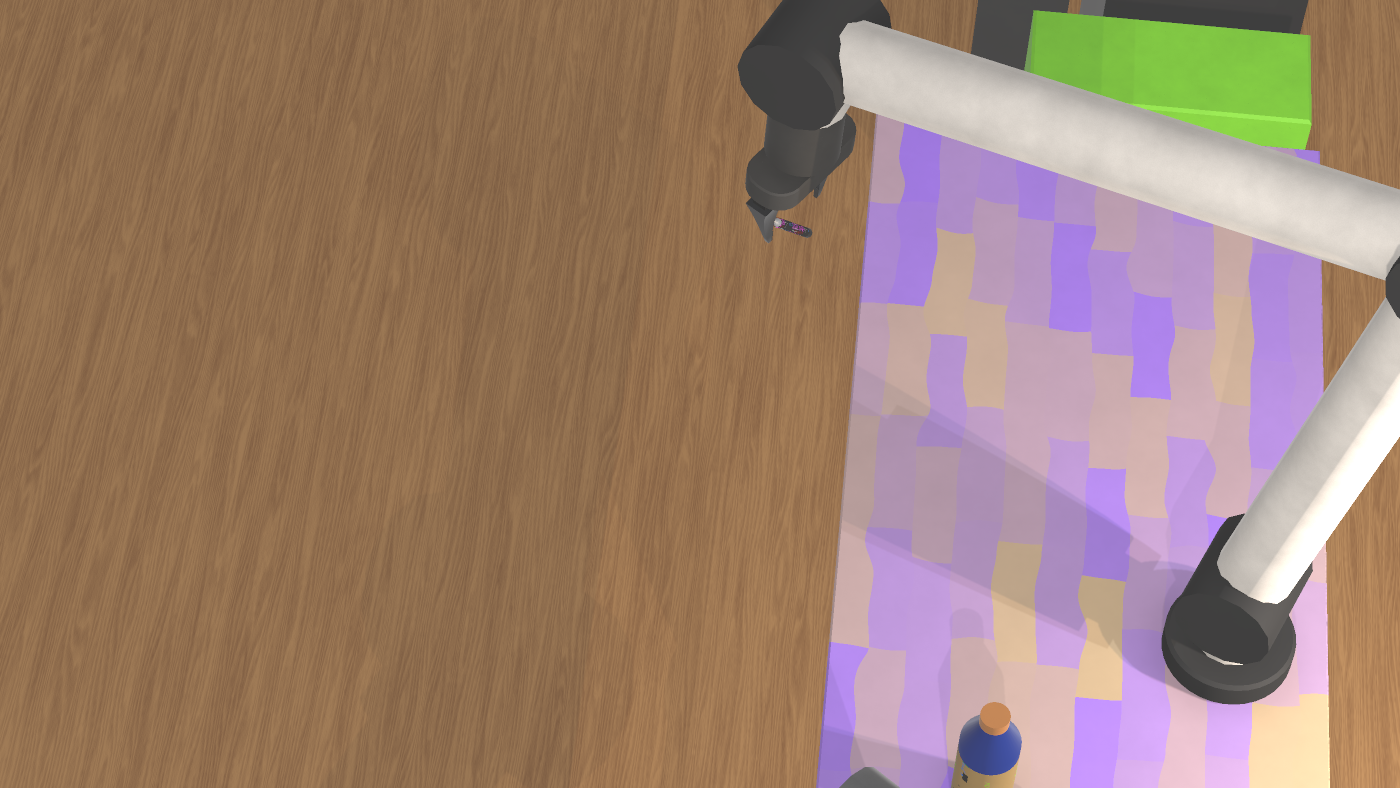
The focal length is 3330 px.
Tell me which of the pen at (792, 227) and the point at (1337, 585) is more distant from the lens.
point at (1337, 585)
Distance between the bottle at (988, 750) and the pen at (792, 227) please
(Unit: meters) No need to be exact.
0.6
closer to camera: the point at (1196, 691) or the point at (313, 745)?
point at (1196, 691)
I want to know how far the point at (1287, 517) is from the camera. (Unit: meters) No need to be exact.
3.2
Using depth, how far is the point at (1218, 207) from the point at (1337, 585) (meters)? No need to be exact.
1.5
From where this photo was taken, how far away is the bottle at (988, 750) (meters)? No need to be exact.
3.3
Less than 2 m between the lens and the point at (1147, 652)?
No.
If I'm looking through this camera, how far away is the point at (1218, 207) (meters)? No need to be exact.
2.9
